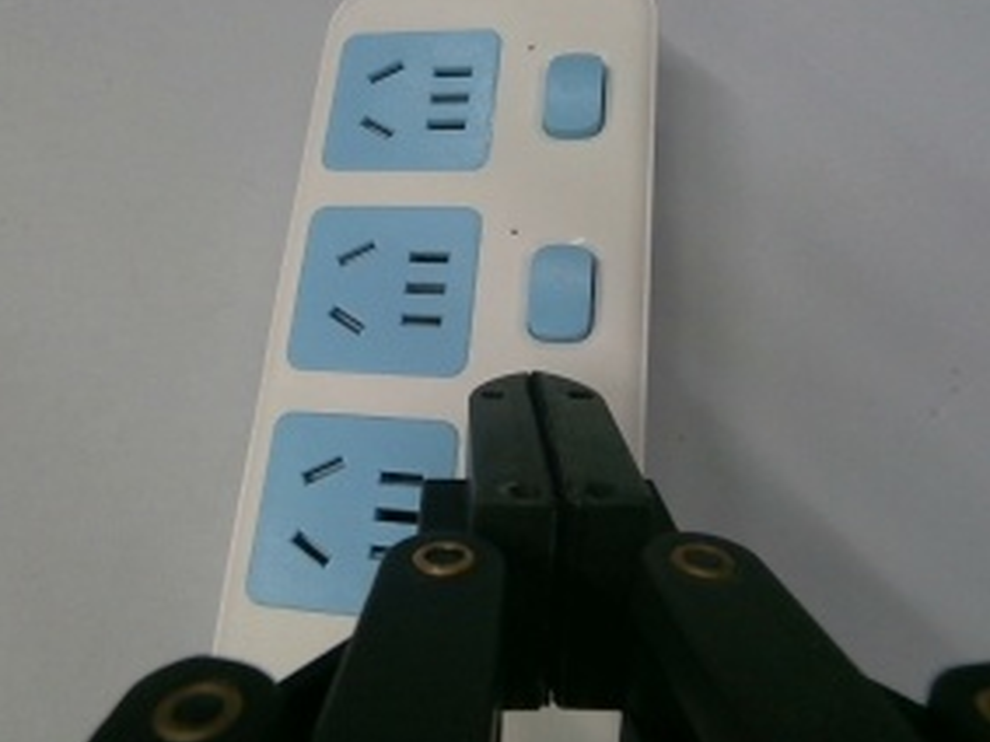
Q1. How wide must the gripper open to fit around the blue switch near [561, 278]?
A1. 0.4 inches

Q2. Looking at this picture, how long is the blue switch near [561, 278]?
A2. 0.7 inches

Q3. what's the real distance the blue switch near [561, 278] to the power strip near [463, 267]
A3. 0.7 inches

